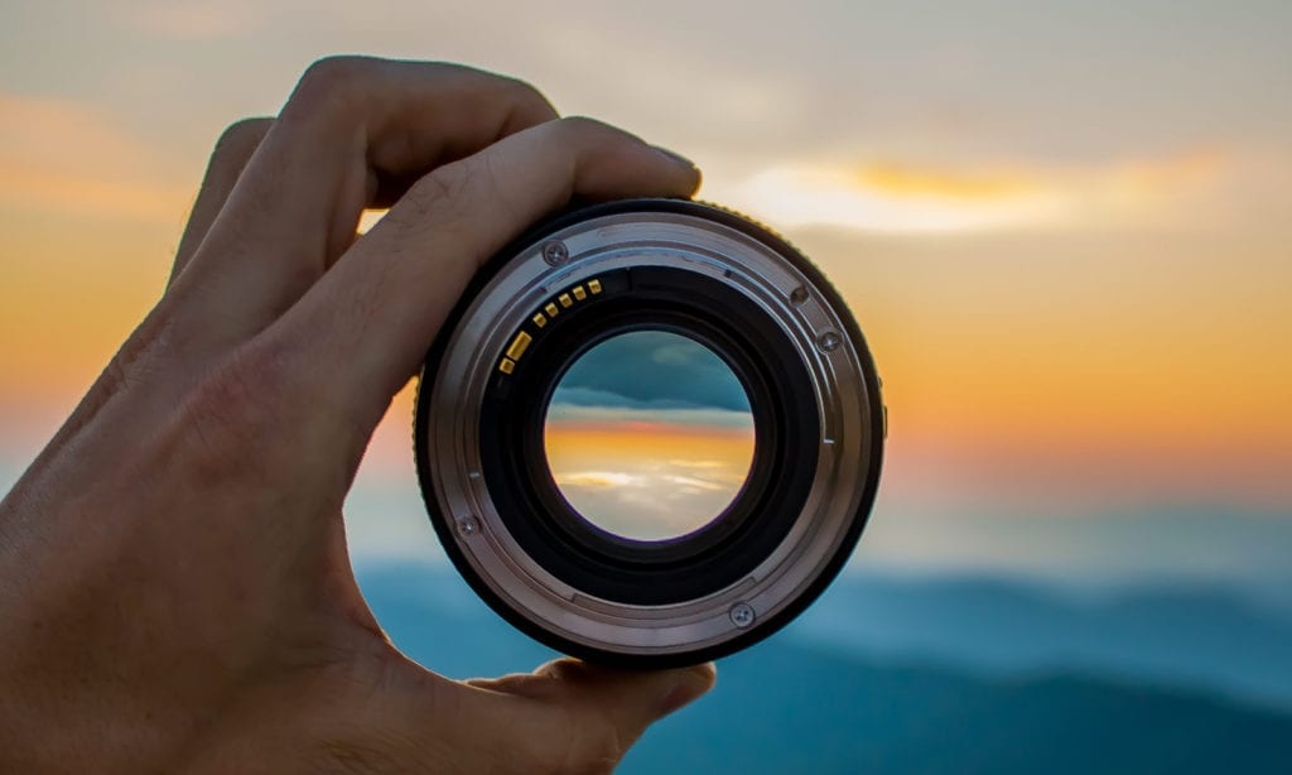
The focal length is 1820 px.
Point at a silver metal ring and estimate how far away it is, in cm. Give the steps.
Location: (516, 317)
Edges: (453, 557), (842, 306)
Size in the image = √((842 − 453)² + (557 − 306)²) = 463 px
True size ≈ 6.6 cm
Distance from the camera = focal length × true size ÷ size in the image = 1820 × 6.6 ÷ 463 = 25.9 cm
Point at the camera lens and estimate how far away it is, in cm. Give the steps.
Location: (650, 432)
Edges: (480, 595), (816, 273)
Size in the image = √((816 − 480)² + (595 − 273)²) = 465 px
True size ≈ 6.7 cm
Distance from the camera = focal length × true size ÷ size in the image = 1820 × 6.7 ÷ 465 = 26.2 cm
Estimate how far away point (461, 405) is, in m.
0.26
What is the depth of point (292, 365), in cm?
23.5
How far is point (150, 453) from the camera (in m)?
0.24
